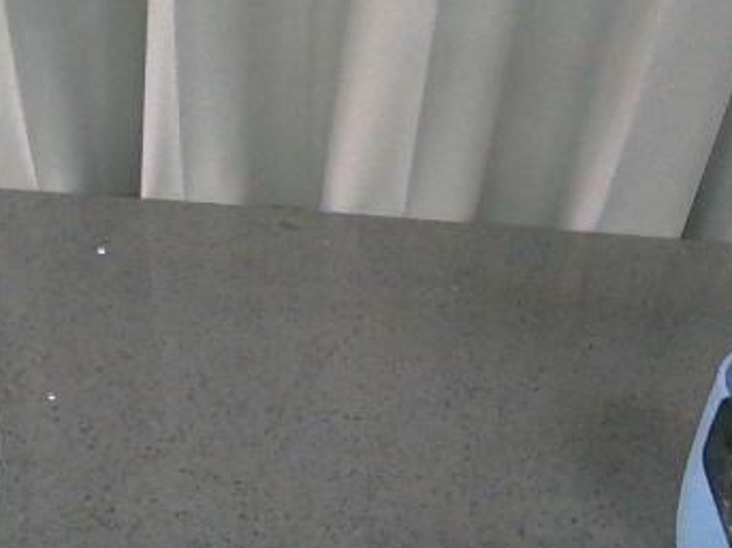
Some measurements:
The surface at (346, 233) — depth (cm)? A rough figure will do. Number only.
66

Tell me how far into the scene the surface at (220, 376) sits, measured from the camera. Give it in cm. A rough figure will do. Number only.
50

What distance separates the surface at (293, 79) from the camera (cm)? A rough figure will do. Number only.
64

the depth at the surface at (323, 506) (cm)? A rough figure will do. Number only.
43

What is the distance between the camera and the surface at (686, 30) (cm)? A rough figure will do. Number only.
58

Can you measure the surface at (346, 233) to the surface at (686, 30) (cm)? A rough figure will do. Number only.
27

